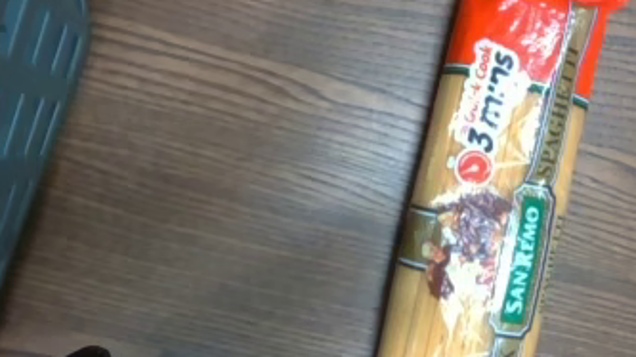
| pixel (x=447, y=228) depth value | 31.2 cm |
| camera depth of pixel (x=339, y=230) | 34.5 cm |
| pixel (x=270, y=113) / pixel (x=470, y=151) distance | 11.0 cm |
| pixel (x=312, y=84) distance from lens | 34.3 cm |
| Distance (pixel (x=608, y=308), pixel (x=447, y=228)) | 12.0 cm |
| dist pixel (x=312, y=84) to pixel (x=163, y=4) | 8.7 cm |
